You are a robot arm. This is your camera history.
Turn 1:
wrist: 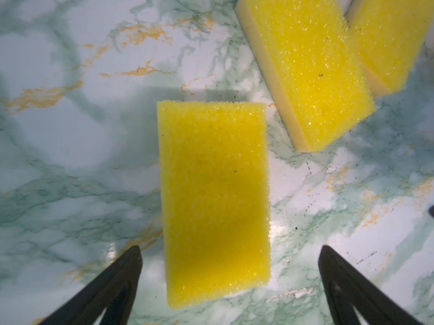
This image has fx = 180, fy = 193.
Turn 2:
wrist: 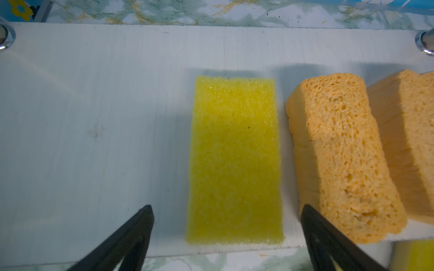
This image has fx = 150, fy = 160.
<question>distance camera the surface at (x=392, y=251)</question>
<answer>181 mm</answer>
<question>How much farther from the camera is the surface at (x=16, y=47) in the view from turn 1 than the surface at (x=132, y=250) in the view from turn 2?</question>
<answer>25 mm</answer>
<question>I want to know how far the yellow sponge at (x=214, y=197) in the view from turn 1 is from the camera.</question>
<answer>114 mm</answer>
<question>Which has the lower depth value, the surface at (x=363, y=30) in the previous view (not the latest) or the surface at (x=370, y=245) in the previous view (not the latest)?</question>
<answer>The surface at (x=363, y=30) in the previous view (not the latest)</answer>
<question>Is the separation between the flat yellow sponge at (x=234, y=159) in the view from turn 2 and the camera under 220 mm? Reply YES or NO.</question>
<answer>YES</answer>
